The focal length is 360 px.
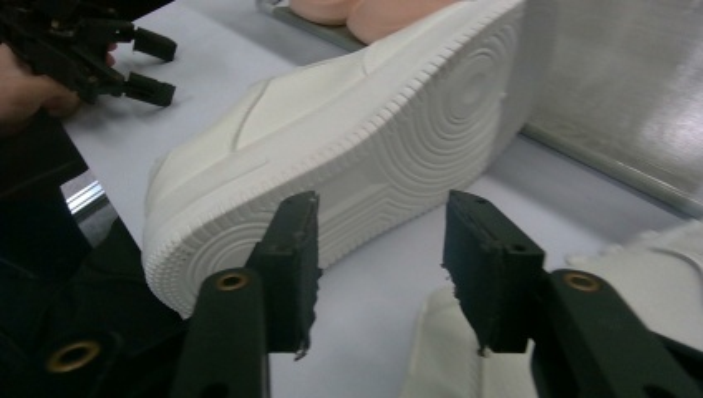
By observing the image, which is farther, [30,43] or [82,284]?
[82,284]

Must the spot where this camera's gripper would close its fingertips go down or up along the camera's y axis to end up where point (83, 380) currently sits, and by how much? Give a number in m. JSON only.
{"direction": "down", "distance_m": 0.019}

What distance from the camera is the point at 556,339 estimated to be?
0.209 ft

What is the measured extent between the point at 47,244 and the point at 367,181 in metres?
0.467

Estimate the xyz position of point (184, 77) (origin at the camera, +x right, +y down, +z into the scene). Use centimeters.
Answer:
(-17.7, -13.0, 38.3)

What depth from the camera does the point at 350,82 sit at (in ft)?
0.636

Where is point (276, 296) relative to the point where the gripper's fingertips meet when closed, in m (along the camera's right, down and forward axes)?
(-0.024, 0.013, -0.039)

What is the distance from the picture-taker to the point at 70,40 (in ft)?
1.000

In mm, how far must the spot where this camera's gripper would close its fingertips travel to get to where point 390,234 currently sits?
130

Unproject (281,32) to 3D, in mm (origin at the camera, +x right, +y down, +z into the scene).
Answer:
(-79, -188, 406)

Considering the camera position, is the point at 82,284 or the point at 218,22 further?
the point at 218,22

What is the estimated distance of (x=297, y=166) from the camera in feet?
0.537

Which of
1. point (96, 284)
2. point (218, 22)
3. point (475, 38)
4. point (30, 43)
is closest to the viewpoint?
point (475, 38)

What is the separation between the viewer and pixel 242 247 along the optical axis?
17.2 cm

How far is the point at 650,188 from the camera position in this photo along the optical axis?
8.98 inches

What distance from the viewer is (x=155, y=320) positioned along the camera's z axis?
0.311m

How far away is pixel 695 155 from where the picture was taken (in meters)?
0.239

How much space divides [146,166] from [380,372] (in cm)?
25.8

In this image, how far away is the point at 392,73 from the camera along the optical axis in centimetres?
17.7

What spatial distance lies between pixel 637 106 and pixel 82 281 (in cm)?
51.3

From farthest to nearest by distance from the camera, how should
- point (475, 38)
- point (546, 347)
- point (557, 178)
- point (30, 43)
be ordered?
point (30, 43) > point (557, 178) > point (475, 38) > point (546, 347)

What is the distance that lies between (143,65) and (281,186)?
13.90 inches

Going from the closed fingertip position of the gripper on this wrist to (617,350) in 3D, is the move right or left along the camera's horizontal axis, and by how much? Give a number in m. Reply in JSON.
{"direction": "right", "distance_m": 0.030}

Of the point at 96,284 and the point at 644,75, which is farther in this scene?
the point at 96,284

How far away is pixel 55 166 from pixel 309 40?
298mm

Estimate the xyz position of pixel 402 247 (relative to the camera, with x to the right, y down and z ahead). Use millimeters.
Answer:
(33, 32, 234)

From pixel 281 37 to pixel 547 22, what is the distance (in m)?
0.290
